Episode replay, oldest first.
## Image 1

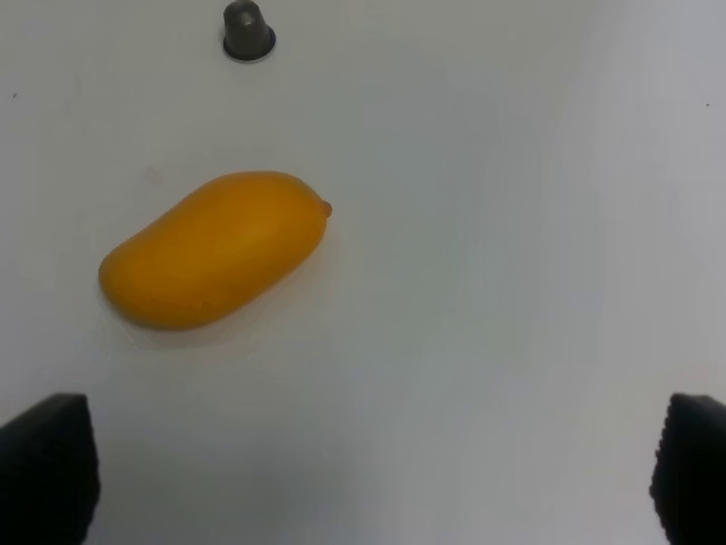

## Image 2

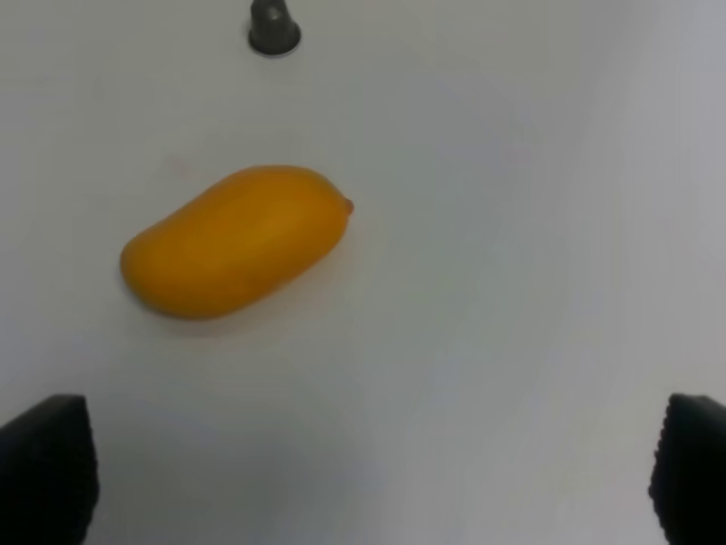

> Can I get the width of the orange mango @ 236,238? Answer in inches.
2.5 inches.
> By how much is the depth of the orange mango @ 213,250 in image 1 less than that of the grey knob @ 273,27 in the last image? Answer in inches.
4.1 inches.
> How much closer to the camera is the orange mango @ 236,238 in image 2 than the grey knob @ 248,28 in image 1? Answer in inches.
4.0 inches.
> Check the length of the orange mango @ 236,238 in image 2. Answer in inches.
4.5 inches.
